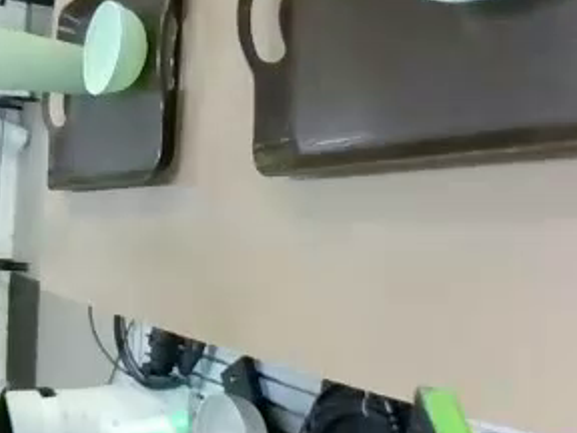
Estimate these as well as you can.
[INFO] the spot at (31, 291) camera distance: 4.061 metres.
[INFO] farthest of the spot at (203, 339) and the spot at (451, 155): The spot at (203, 339).
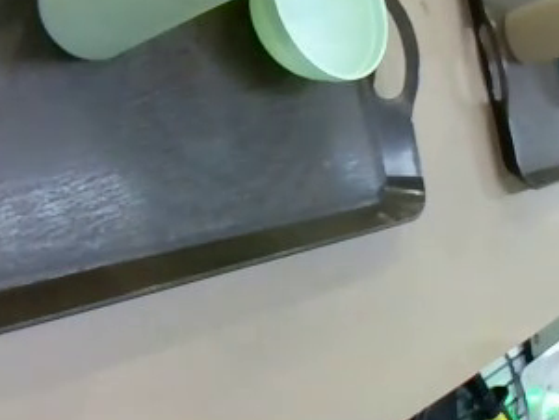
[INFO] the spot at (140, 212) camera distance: 0.384 metres.
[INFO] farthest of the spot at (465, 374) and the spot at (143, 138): The spot at (465, 374).
